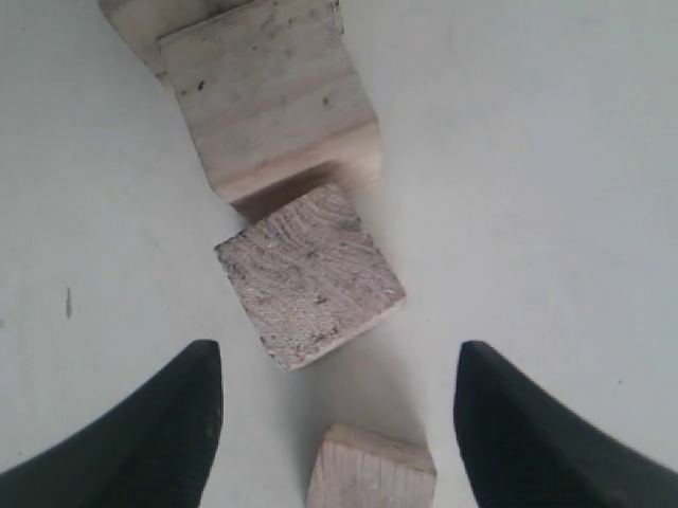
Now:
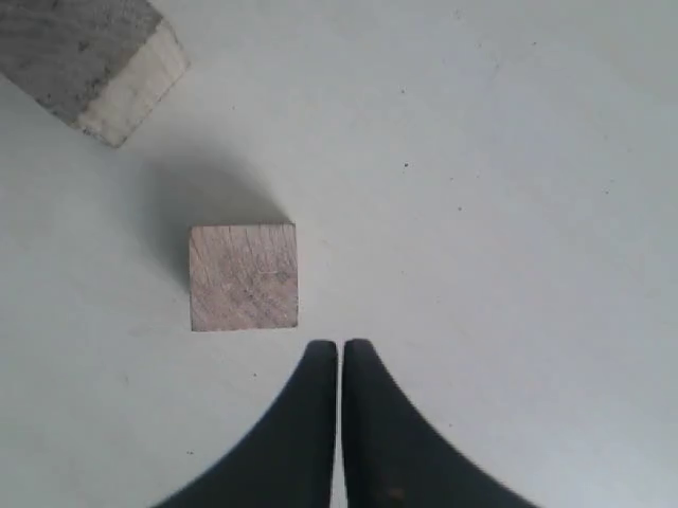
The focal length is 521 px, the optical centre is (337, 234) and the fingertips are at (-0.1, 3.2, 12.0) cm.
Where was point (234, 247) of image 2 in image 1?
[363, 478]
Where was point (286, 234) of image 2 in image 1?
[424, 484]
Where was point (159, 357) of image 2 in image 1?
out of view
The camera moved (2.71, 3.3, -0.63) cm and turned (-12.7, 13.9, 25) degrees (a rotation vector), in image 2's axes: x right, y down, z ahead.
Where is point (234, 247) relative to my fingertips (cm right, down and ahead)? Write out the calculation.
Same point in image 1: (363, 478)
Lens distortion: small
With the camera's turn undone = (363, 478) rotated by (12.7, -13.9, -25) degrees = (312, 346)
Parallax in y = 346 - 247 = 99 px
Pixels from centre = 346 - 234 = 112 px
Depth = (focal length * move down - pixels from centre * move ahead) / parallax = (521 * 3.3 - 112 * (-0.63)) / 99 = (1719.3 - (-70.56)) / 99 = 1789.86 / 99 = 18.1 cm
Right of the camera = (x - centre x) * depth / focal length = (234 - 337) * 18.1 / 521 = -3.6 cm
Down from the camera = (y - centre y) * depth / focal length = (247 - 234) * 18.1 / 521 = 0.5 cm
From the fingertips = (right, down, depth) - fingertips = (-3.6, 0.5, 18.1) - (-0.1, 3.2, 12.0) = (-3.5, -2.7, 6.1) cm
Would closing now pinch that exact spot? no
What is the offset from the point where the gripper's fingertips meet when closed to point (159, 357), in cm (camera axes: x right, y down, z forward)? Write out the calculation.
Same point in image 1: out of view, so can't triangulate
Estimated depth ≈ 22.7 cm
Right of the camera = (x - centre x) * depth / focal length = (159 - 337) * 22.7 / 521 = -7.8 cm
Down from the camera = (y - centre y) * depth / focal length = (357 - 234) * 22.7 / 521 = 5.4 cm
From the fingertips = (right, down, depth) - fingertips = (-7.8, 5.4, 22.7) - (-0.1, 3.2, 12.0) = (-7.7, 2.2, 10.7) cm
Would closing now pinch that exact spot? no
